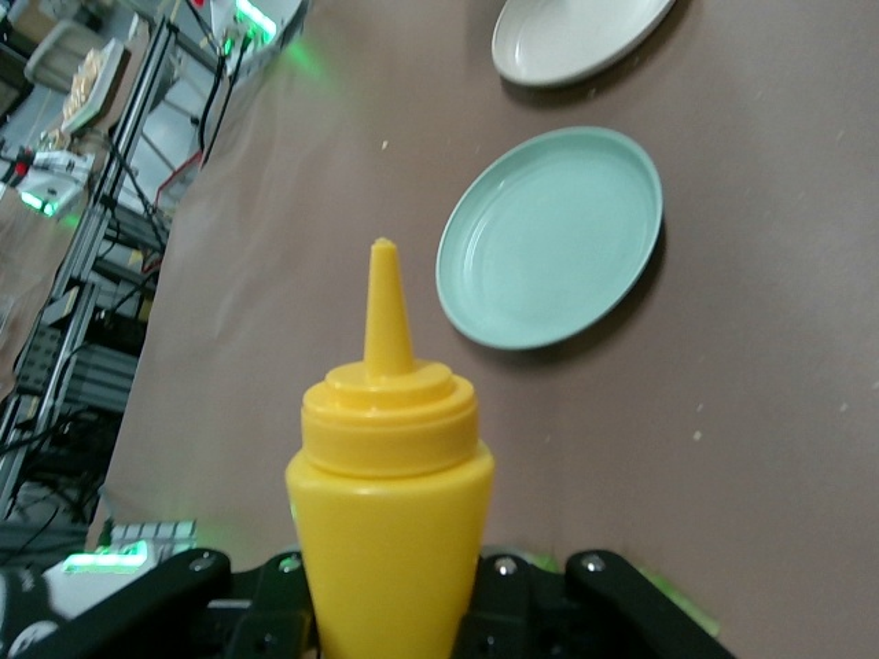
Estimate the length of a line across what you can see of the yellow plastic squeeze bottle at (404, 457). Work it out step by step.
Physical size ≈ 3.7 cm
Opposite edges: (302, 438), (492, 474)
Size in pixels = √((492 - 302)² + (474 - 438)²) = 193 px
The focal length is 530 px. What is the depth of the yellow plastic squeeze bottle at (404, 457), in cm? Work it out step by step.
Depth = focal length × physical size / size in pixels = 530 × 3.7 / 193 = 10.2 cm
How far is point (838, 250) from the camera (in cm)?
32.0
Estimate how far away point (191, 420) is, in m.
0.686
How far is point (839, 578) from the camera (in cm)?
26.5
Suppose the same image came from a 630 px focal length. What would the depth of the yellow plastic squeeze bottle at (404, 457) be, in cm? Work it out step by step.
Depth = focal length × physical size / size in pixels = 630 × 3.7 / 193 = 12.1 cm
